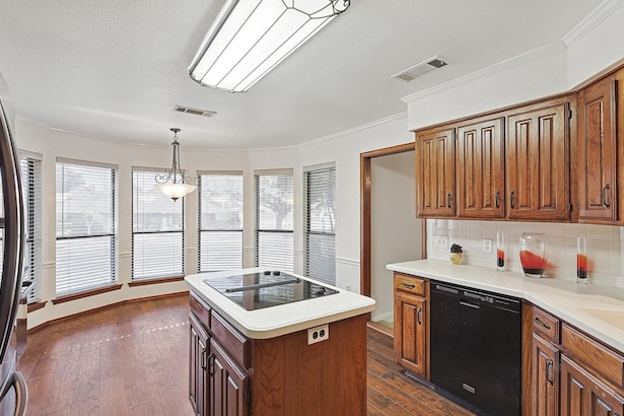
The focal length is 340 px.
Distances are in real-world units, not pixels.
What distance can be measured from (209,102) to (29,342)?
331 cm

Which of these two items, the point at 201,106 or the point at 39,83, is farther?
the point at 201,106

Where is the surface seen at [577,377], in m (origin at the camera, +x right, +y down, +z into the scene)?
(1.37, 0.88, 1.76)

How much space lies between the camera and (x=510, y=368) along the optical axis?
224 cm

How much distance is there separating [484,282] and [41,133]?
500cm

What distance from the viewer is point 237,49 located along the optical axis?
203 centimetres

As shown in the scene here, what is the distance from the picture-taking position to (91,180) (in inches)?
188

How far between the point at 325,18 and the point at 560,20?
135 centimetres

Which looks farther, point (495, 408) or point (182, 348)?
point (182, 348)

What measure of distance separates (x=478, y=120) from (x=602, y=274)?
1393 millimetres

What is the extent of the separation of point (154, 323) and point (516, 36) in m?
4.73

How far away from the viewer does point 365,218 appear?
431cm

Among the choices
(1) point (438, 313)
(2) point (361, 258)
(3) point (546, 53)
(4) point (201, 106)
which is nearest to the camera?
(3) point (546, 53)

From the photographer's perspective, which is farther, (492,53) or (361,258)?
(361,258)

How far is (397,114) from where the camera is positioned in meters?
3.73

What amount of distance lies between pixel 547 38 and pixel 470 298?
1.77 metres

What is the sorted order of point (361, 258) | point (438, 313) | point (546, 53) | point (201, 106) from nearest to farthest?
point (546, 53), point (438, 313), point (201, 106), point (361, 258)

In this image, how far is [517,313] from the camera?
221cm

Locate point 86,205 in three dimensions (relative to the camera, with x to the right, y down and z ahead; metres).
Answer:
(-3.14, -0.03, 4.71)

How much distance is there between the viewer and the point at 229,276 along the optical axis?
2554 mm

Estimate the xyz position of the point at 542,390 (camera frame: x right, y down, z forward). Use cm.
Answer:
(137, 109, 202)

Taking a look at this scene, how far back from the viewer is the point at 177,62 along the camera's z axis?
2380 millimetres

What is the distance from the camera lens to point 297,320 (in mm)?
1619
